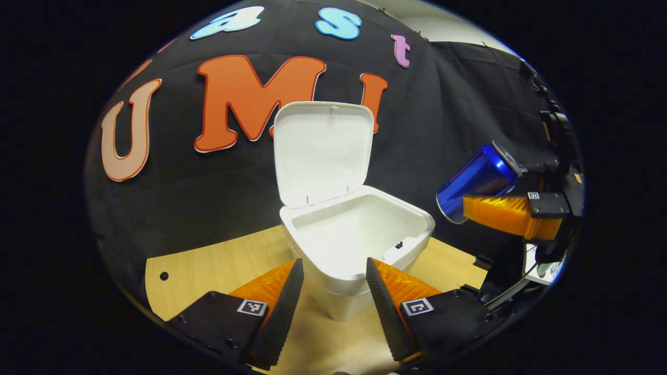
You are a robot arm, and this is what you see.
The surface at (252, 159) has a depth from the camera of 40.8 cm.
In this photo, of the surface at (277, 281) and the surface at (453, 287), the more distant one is the surface at (453, 287).
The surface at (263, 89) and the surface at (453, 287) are 81.1 cm apart.
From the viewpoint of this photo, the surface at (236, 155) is 37.6 cm away.
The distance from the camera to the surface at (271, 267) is 44.5 cm.
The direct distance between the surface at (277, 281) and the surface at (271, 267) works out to 43.2 cm.
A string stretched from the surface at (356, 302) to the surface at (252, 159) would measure 43.6 cm.
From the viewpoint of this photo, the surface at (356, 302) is 18.0 cm away.
